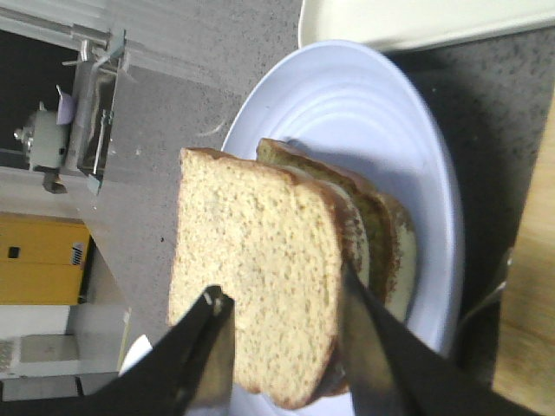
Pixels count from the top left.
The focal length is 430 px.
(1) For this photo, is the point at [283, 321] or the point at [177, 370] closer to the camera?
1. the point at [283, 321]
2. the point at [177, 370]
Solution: 2
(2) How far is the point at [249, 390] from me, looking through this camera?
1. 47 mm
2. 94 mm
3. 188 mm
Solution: 3
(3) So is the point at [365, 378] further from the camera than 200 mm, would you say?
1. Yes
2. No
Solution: 2
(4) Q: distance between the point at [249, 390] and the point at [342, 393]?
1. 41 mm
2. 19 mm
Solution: 1
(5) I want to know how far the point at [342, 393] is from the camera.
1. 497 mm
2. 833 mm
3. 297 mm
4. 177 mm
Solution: 4
